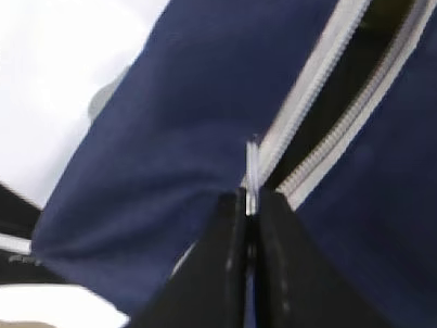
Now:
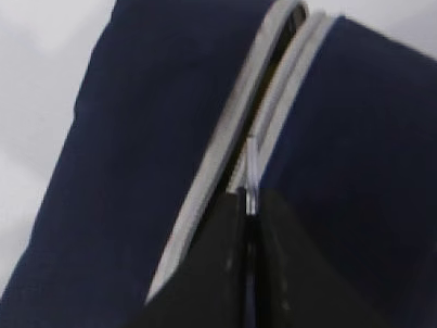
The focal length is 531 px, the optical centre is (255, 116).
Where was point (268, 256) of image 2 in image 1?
on the gripper
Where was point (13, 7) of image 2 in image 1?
out of view
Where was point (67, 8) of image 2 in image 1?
out of view
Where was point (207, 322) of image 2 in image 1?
on the gripper
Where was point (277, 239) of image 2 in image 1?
on the gripper
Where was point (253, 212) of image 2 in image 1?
on the gripper
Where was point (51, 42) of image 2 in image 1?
out of view
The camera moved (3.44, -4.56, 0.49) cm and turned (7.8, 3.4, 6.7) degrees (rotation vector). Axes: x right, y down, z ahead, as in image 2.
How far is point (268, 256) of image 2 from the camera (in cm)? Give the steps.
Match in image 1: it moves with the camera, so can't triangulate
Depth by eye ≈ 9.1 cm
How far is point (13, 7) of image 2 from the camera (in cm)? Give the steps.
Match in image 1: out of view, so can't triangulate
Depth by eye ≈ 46.3 cm
